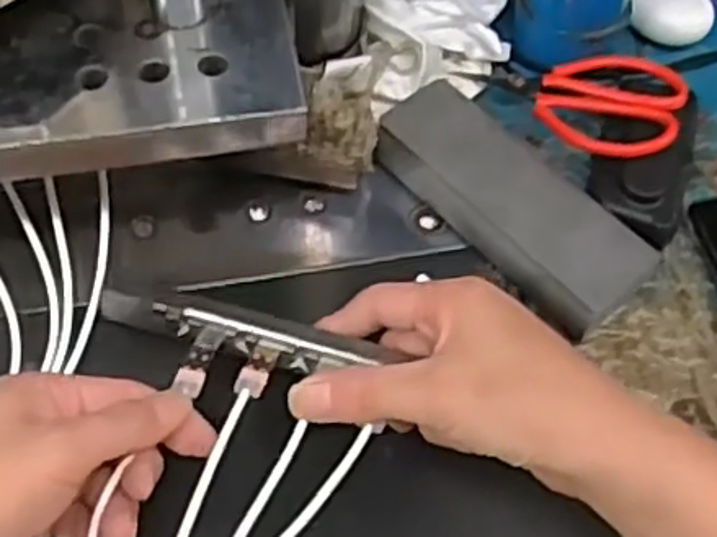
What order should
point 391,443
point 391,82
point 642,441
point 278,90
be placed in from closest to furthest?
point 642,441, point 278,90, point 391,443, point 391,82

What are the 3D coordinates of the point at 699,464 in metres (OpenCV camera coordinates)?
(0.125, 0.071, 0.344)

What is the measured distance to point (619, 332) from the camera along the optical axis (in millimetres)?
473

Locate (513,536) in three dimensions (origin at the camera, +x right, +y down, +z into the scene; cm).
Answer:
(6.9, 11.8, 42.0)

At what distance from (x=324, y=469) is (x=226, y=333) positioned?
0.276 feet

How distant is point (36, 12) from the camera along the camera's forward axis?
0.407 meters

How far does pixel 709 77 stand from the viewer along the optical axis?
22.56 inches

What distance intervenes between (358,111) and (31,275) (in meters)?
0.179

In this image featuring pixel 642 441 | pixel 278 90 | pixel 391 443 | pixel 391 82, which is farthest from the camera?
pixel 391 82

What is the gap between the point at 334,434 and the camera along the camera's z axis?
40.0cm

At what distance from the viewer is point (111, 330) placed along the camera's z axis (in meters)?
0.454

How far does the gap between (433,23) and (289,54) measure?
0.531ft

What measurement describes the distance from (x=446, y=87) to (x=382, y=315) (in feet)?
0.537

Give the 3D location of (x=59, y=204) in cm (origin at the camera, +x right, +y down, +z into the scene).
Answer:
(-14.6, -3.1, 46.2)

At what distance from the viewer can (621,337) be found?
471 millimetres

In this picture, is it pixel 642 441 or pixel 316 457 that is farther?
pixel 316 457

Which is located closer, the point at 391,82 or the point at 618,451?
the point at 618,451

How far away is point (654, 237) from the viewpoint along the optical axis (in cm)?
48.6

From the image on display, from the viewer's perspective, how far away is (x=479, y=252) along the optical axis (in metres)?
0.494

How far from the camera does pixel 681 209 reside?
0.505 metres

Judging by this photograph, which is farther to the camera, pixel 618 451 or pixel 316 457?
pixel 316 457

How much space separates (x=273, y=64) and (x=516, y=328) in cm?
15.1

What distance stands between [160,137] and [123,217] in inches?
2.12
